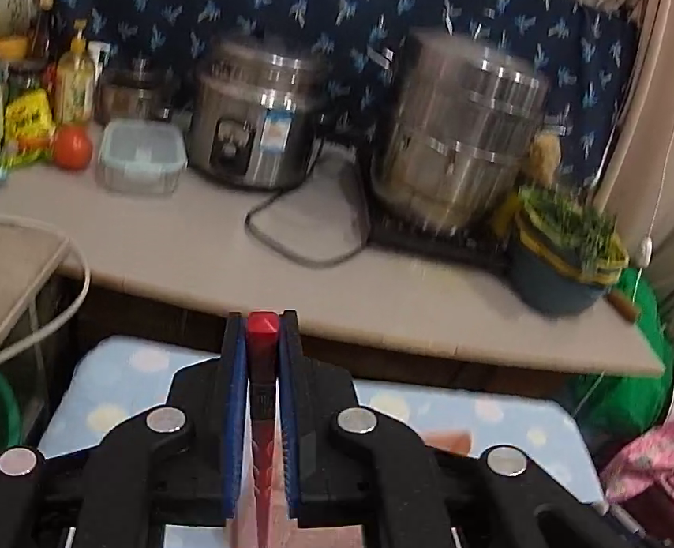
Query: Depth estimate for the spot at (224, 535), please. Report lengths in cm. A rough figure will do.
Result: Around 41 cm.
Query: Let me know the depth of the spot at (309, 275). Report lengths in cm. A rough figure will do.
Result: Around 73 cm.
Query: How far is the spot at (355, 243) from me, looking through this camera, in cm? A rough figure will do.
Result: Around 84 cm.
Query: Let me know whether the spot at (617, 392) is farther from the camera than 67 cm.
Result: Yes.
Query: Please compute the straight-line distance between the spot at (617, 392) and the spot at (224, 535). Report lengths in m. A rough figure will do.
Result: Around 0.89 m.
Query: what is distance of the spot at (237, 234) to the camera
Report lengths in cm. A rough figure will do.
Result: Around 76 cm.
